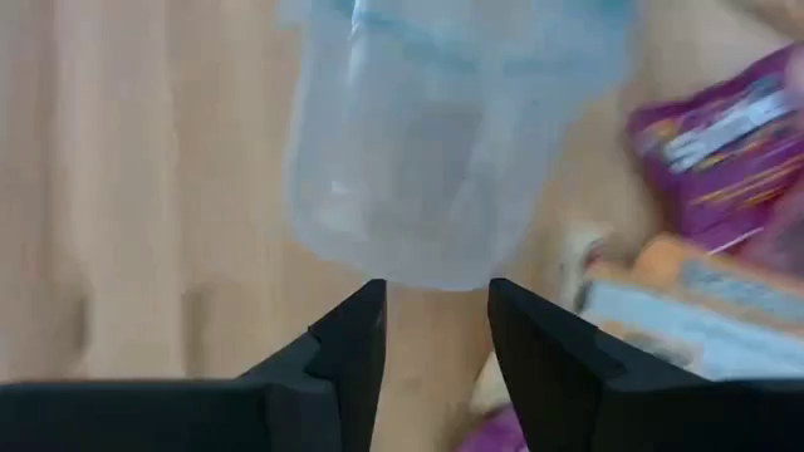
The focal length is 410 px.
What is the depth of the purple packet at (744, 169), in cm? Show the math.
Physical size: about 6.9 cm
Edge pixels: (710, 87), (766, 220)
Apparent size = sqrt((766 - 710)^2 + (220 - 87)^2) = 144 px
Distance = focal length * physical size / apparent size = 410 * 6.9 / 144 = 19.6 cm
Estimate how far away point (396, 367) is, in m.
0.198
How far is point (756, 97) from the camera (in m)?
0.190
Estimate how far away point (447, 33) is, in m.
0.222
